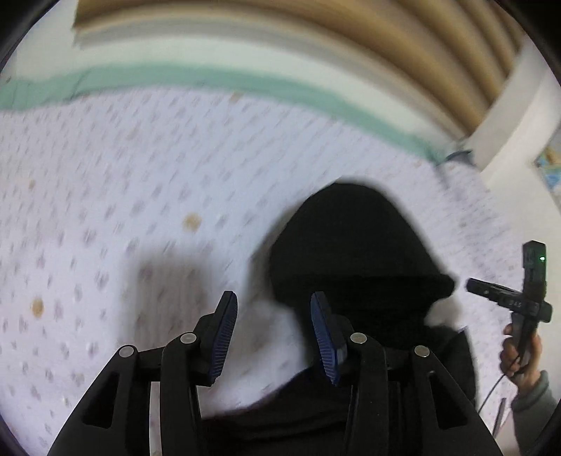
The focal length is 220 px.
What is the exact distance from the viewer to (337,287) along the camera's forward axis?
145 mm

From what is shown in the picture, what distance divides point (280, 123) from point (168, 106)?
0.221m

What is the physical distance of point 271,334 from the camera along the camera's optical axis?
0.215 m

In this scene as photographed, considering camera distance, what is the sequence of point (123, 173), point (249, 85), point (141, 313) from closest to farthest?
point (141, 313) < point (123, 173) < point (249, 85)

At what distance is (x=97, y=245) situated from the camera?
18.2 centimetres

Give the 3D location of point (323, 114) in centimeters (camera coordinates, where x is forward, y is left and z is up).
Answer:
(46.0, -11.9, 30.4)

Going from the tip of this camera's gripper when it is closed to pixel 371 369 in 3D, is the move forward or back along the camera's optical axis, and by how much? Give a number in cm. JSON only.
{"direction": "back", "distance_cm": 7.2}

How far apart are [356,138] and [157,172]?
0.453m

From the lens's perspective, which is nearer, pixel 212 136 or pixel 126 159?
pixel 126 159

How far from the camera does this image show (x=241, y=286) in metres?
0.231

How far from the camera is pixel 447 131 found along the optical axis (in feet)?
1.847

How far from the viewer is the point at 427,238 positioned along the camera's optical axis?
41.3cm

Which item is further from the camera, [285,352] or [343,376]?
[285,352]

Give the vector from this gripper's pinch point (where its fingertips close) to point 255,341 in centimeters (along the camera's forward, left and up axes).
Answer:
(7.5, 2.0, -7.1)

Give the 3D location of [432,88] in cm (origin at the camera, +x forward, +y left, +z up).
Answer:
(40.2, -47.5, 45.1)

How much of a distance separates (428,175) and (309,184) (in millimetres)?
517

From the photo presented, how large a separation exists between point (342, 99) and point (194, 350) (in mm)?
632

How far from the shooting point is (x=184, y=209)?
0.801 feet

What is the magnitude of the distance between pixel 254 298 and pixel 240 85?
0.437m

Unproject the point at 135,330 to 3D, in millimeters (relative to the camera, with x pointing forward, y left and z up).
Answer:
(164, 134, -89)

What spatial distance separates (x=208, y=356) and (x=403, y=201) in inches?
19.98

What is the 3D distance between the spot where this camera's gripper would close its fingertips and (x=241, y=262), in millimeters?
119

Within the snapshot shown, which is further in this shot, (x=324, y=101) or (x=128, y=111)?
(x=324, y=101)

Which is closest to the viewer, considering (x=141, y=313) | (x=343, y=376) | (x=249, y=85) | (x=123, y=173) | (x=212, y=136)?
(x=343, y=376)

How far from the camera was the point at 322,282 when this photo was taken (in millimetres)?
145

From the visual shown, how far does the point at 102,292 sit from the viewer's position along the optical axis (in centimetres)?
16.4

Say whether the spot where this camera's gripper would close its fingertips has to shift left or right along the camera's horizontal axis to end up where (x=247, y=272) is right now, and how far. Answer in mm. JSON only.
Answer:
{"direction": "left", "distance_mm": 31}
